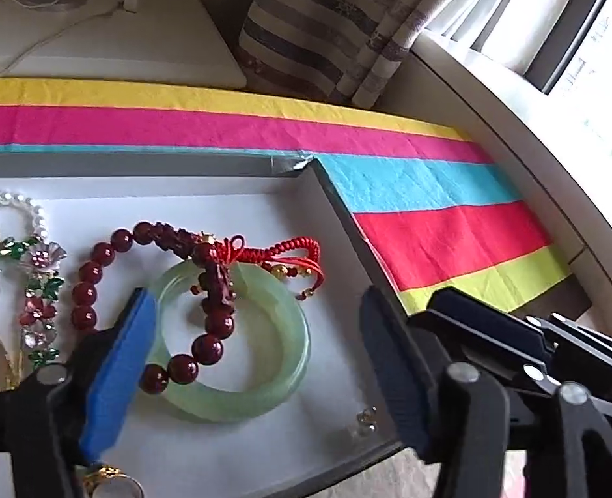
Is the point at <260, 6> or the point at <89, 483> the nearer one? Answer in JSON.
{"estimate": "point at <89, 483>"}

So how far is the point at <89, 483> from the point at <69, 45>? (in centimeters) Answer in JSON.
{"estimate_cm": 64.3}

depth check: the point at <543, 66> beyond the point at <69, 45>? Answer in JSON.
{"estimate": true}

